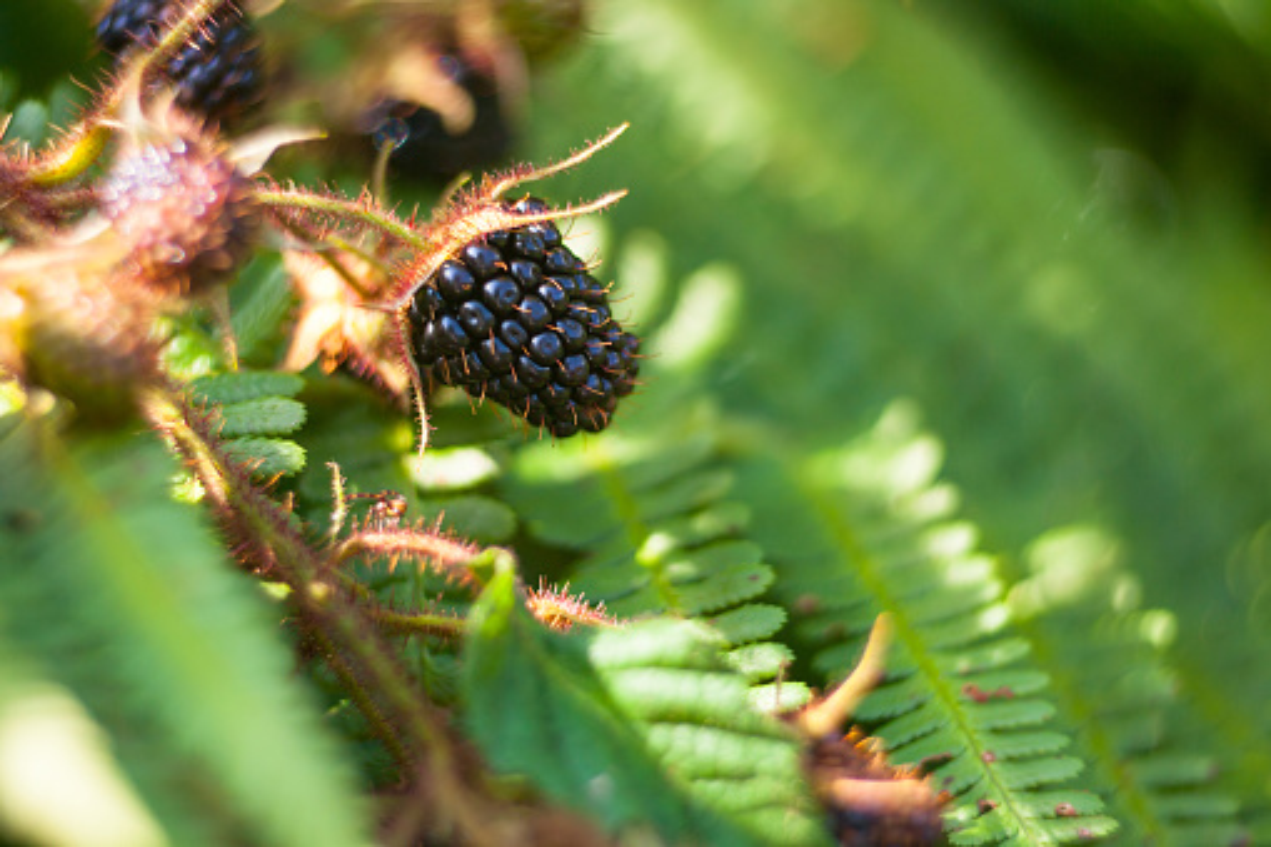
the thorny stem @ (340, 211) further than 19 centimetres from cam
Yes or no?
No
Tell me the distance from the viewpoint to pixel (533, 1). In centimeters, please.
I'd estimate 18.4 centimetres.
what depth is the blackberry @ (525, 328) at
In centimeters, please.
Close to 14.0 centimetres.
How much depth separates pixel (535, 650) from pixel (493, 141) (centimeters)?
It's 6.1 centimetres farther away.
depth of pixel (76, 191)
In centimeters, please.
Pixel (76, 191) sits about 13.1 centimetres away.
